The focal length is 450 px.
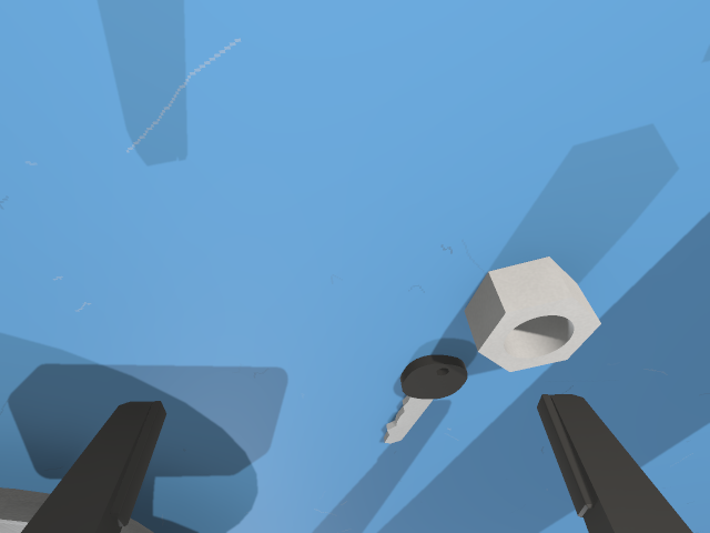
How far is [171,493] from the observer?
189mm

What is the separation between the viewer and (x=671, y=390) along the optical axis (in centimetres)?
16.3

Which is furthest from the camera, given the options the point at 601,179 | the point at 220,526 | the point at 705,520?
the point at 705,520

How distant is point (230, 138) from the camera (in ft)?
0.27

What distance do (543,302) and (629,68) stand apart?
0.159ft

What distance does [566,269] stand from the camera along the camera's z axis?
114mm

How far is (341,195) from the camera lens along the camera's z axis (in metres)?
0.09

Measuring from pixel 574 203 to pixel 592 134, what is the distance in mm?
17

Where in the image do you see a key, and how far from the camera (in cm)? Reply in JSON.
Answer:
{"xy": [425, 388], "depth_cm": 14.1}

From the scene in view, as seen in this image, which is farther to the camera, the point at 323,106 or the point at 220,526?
the point at 220,526

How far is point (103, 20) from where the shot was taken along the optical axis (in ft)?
0.22

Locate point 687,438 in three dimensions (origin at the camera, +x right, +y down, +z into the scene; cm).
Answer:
(14.2, 7.3, 19.3)

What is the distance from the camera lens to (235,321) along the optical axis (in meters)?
0.12

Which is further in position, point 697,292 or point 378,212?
point 697,292

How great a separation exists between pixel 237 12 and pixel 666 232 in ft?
0.34

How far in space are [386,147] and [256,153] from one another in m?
0.02

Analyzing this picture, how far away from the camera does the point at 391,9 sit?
0.07 m

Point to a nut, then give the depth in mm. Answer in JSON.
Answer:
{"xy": [523, 302], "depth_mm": 103}

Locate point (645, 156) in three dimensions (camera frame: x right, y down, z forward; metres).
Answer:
(0.059, -0.023, 0.092)
